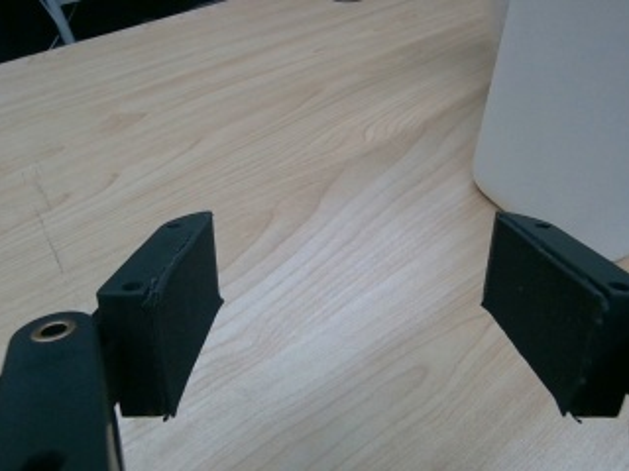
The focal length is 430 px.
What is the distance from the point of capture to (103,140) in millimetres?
323

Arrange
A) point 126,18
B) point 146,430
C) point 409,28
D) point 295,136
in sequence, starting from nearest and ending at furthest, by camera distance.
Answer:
point 146,430, point 295,136, point 409,28, point 126,18

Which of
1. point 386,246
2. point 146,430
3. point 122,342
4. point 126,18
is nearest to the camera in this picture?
point 122,342

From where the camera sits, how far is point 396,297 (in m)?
0.219

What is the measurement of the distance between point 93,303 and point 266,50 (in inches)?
11.86

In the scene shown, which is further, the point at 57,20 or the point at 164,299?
the point at 57,20

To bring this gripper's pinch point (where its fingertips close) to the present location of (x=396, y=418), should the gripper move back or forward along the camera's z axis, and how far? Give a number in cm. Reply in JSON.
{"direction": "forward", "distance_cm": 6.7}

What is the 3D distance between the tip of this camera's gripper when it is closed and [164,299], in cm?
5.3

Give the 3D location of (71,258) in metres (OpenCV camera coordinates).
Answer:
(-0.139, 0.013, 0.245)

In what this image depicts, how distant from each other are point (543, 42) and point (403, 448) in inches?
7.22

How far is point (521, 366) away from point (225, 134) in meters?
0.249

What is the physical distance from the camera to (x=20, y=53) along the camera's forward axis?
1851mm

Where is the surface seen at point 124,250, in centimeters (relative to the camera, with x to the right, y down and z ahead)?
(-11.0, 0.9, 24.7)

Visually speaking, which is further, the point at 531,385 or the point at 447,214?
the point at 447,214

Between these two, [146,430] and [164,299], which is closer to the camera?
[164,299]

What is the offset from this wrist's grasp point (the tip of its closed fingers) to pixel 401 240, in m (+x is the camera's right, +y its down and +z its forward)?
(0.039, 0.001, 0.134)

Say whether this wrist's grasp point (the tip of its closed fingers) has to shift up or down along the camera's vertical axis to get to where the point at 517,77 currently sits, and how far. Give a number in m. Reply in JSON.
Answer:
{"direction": "up", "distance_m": 0.079}

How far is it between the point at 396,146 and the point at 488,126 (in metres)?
0.080

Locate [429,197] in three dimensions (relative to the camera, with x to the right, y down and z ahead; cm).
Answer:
(7.2, -2.4, 26.8)

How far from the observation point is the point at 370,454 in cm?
17.0

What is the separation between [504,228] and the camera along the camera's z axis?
0.098m

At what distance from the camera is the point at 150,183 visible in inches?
11.30

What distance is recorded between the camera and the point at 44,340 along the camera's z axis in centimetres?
6.7

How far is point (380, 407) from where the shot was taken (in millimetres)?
182

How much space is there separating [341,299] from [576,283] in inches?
5.88

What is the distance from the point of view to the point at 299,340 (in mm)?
205

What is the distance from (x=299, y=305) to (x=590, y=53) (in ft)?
0.554
